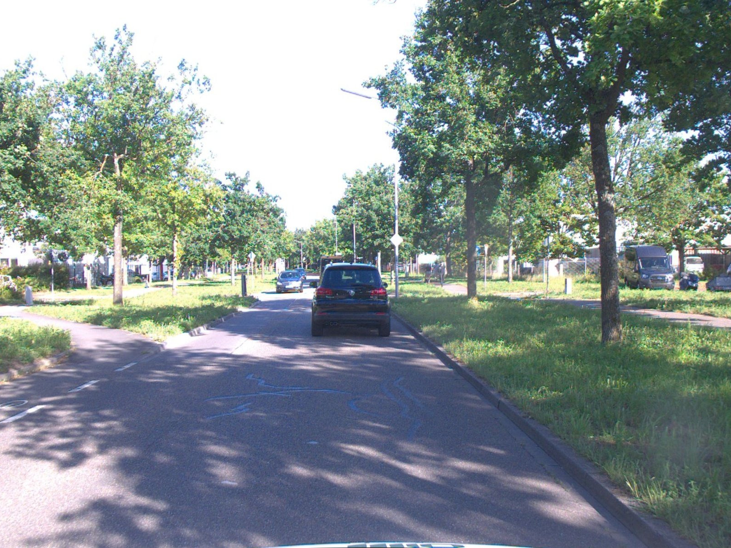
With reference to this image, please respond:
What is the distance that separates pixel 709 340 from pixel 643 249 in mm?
35541

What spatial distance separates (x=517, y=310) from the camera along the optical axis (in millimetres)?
20435

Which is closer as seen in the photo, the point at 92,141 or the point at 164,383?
the point at 164,383

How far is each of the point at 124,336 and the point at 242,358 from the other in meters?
5.31

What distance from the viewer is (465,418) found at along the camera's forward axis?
7.73 m

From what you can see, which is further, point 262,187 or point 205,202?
point 262,187

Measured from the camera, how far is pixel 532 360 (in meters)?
10.2

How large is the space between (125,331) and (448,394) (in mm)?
11520

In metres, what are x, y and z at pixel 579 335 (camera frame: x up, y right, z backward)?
(-1.08, 3.92, -13.51)

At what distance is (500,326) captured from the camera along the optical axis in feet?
51.8

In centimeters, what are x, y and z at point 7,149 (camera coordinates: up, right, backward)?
(273, -821, -1691)

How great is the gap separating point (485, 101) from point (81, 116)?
42.6 feet

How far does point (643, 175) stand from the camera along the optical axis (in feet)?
97.2

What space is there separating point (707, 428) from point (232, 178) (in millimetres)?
55949

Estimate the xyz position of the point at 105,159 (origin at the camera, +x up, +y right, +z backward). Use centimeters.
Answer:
(393, -935, -2650)

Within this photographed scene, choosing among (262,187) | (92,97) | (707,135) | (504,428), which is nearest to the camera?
(504,428)

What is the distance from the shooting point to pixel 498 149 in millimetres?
21909

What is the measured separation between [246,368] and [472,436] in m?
5.43

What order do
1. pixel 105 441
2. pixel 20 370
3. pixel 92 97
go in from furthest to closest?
pixel 92 97 → pixel 20 370 → pixel 105 441

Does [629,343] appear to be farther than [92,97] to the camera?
No

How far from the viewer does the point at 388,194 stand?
6464 cm

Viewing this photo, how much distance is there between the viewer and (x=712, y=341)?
39.8 ft

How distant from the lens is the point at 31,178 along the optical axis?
1703cm
